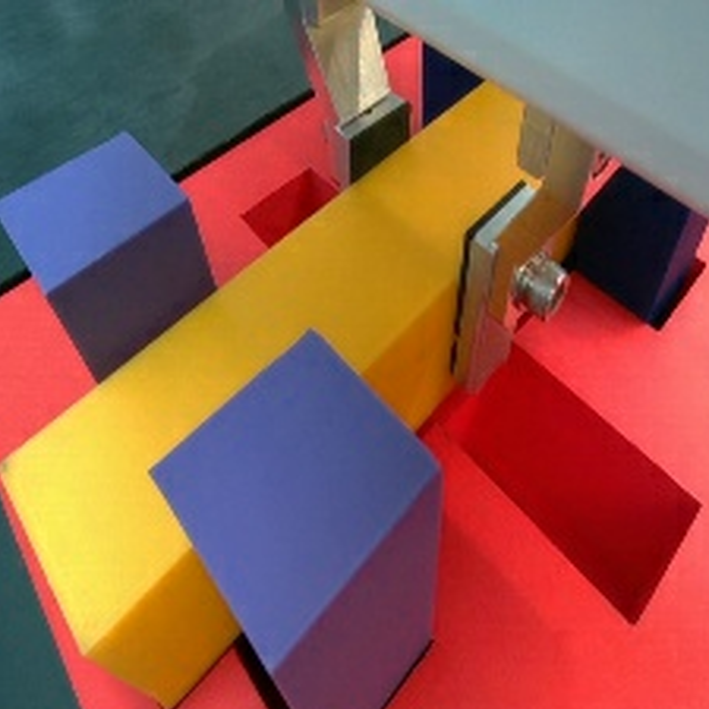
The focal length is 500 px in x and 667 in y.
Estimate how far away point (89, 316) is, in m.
0.10
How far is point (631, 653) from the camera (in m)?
0.11
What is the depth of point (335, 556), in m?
0.06
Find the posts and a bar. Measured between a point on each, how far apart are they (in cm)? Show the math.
Posts: at (313, 521), depth ≈ 6.5 cm
Bar: at (269, 294), depth ≈ 11.1 cm
Offset across the image ≈ 3.5 cm
Depth offset = 11.1 − 6.5 = 4.6 cm
Straight-line distance = √(offset across the image² + depth offset²) = √(3.5² + 4.6²) = 5.8 cm
